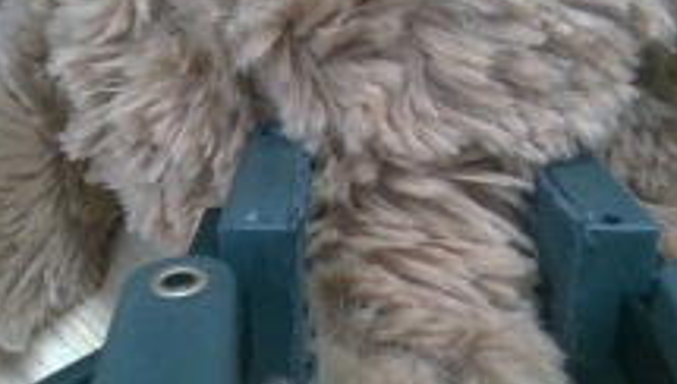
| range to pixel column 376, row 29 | 0.081 m |
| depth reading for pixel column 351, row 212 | 0.084 m |
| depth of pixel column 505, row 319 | 0.080 m |
